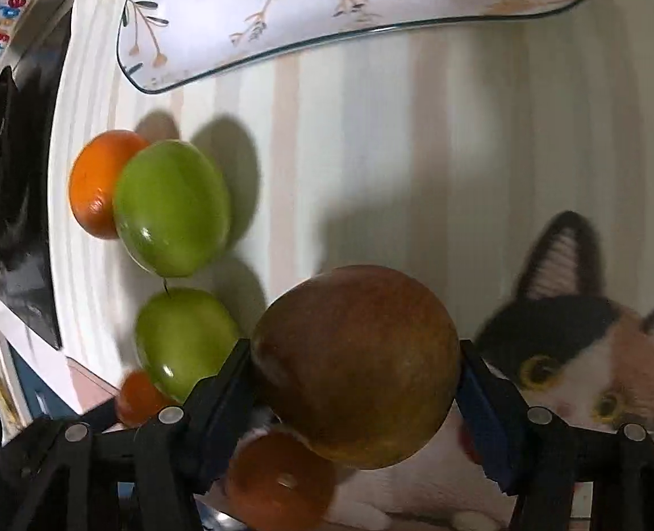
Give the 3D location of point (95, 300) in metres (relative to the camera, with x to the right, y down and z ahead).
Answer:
(-0.197, 0.030, 0.248)

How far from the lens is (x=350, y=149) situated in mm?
138

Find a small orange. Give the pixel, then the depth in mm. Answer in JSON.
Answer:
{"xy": [279, 485], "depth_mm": 129}

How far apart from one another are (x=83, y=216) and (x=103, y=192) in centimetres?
2.1

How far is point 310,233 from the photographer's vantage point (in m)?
0.15

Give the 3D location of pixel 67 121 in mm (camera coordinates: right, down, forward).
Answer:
(-256, -136, 250)

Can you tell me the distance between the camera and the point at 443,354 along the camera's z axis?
0.09 meters

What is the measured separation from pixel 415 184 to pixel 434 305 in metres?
0.05

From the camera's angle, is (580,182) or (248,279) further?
(248,279)

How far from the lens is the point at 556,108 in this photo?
10.0 cm

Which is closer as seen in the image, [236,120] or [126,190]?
[126,190]

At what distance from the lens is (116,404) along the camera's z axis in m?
0.19

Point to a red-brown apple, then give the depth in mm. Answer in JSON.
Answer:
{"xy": [357, 362], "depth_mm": 83}

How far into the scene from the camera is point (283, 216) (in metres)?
0.16

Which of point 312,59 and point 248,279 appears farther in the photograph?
point 248,279

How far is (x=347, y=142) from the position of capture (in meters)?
0.14

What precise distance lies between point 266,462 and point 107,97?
274mm

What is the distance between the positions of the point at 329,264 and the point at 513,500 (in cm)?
15.0

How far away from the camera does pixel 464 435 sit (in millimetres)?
134

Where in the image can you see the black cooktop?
(25, 209)
